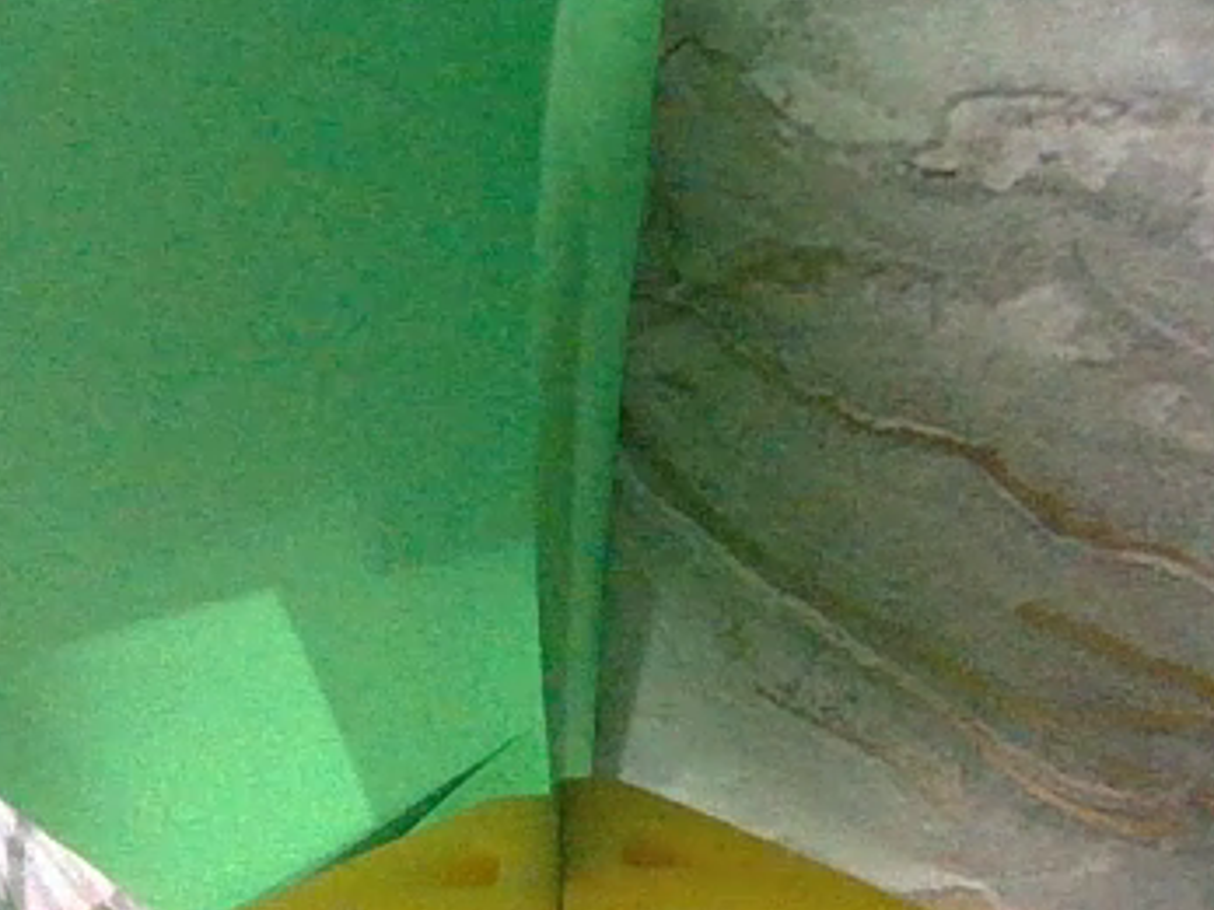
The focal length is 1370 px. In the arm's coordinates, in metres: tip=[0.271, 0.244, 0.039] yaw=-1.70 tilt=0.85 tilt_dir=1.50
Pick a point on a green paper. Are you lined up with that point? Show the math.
Green paper: at (36, 92)
Where the gripper would land if it went straight down: (795, 685)
Gap right in the image ≈ -0.046 m
Gap up in the image ≈ 0.045 m
Image right, in the arm's axes = (cos(yaw), sin(yaw)) = (cos(-1.70), sin(-1.70)) = (-0.129, -0.992)
Image up, in the arm's axes = (-sin(yaw), cos(yaw)) = (0.992, -0.129)
Move = gap right × image right + gap up × image up = -0.046 × (-0.129, -0.992) + 0.045 × (0.992, -0.129) = (0.051, 0.040) m
Target = tip + move = (0.271, 0.244) + (0.051, 0.040) = (0.322, 0.284) m
Distance to move = √(0.051² + 0.040²) = 0.065 m
Lined up (within 0.02 m)? 0.065 ≥ 0.02, so no
